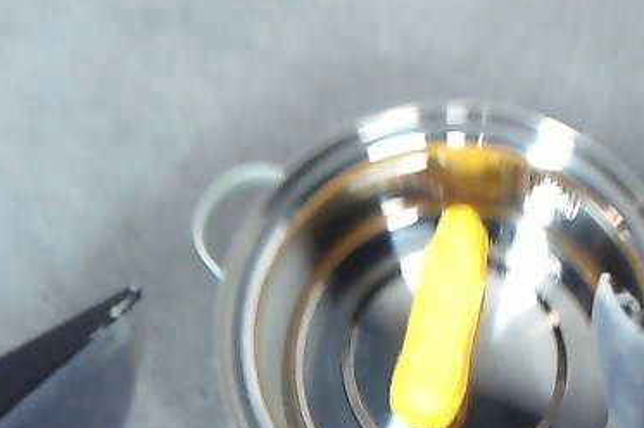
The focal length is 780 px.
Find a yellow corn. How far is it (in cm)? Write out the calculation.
Position in the image: (429, 385)
Edges: (410, 315), (476, 327)
Size in the image = √((476 − 410)² + (327 − 315)²) = 67 px
Real size ≈ 3.8 cm
Depth = focal length × real size ÷ size in the image = 780 × 3.8 ÷ 67 = 44.2 cm
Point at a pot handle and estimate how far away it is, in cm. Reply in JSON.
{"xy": [244, 176], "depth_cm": 58.4}
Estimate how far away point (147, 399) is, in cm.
51.9
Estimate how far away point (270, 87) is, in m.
0.626
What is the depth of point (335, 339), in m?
0.477
